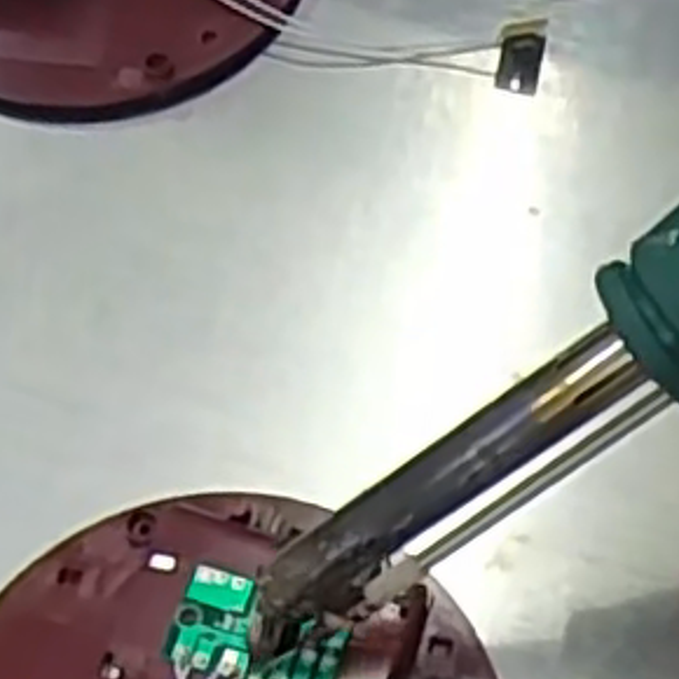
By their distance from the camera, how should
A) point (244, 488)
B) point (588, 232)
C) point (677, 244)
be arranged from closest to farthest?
1. point (677, 244)
2. point (244, 488)
3. point (588, 232)

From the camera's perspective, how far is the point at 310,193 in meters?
0.352

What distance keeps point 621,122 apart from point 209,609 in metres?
0.175

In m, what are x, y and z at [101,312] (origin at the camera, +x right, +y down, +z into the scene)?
(-0.059, -0.006, 0.339)

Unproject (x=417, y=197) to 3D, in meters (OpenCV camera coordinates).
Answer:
(0.021, -0.037, 0.352)

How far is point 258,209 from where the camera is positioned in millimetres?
349

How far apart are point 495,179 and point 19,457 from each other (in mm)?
141

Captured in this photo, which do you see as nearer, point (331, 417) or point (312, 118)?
point (331, 417)

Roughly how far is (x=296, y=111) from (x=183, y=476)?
109 millimetres

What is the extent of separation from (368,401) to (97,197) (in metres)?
0.093

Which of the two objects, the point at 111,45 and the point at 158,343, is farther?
the point at 111,45

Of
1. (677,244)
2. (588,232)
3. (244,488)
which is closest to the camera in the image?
(677,244)

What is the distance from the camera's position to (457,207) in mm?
351

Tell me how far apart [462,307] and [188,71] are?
0.333 feet

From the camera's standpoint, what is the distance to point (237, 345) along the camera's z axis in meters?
0.331

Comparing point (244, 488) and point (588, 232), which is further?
point (588, 232)

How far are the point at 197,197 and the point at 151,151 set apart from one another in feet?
0.069

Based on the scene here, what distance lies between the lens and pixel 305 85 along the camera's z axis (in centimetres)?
37.0

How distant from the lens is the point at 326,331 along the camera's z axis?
33.1cm

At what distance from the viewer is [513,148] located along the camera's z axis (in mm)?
356

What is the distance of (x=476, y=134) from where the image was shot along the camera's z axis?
361 mm

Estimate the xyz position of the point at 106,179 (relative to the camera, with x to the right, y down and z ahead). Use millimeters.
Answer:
(-61, -42, 357)

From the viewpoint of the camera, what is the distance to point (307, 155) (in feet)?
1.173
